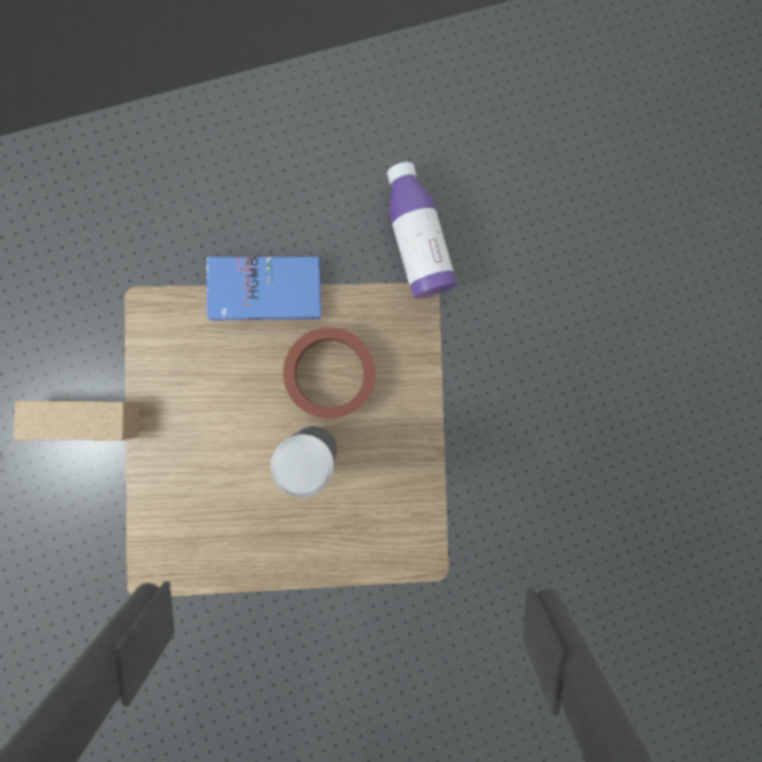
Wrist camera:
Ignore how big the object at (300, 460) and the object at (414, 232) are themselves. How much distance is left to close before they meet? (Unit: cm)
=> 17.6 cm.
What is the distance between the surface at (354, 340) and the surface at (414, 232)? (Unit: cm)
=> 13.2 cm.
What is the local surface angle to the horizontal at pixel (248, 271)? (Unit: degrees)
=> 0 degrees.
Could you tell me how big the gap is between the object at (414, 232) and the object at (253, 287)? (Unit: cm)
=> 8.9 cm.
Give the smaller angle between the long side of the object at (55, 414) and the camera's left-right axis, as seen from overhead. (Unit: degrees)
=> 1 degree.
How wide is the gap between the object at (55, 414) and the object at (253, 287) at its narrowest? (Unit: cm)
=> 11.8 cm.
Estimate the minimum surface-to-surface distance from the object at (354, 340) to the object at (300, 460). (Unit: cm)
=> 1.1 cm.
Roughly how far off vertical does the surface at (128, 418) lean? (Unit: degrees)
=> 2 degrees.
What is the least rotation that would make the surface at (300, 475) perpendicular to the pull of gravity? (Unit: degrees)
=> 0 degrees.
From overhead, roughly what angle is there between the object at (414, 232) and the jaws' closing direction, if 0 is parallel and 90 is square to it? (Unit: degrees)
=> 74 degrees.
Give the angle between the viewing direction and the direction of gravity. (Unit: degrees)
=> 5 degrees.
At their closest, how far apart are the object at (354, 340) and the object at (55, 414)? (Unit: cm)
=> 16.1 cm.
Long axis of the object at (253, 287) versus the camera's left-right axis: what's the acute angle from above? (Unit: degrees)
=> 1 degree.
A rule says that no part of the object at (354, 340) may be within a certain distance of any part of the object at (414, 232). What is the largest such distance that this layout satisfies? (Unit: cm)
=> 7.5 cm.
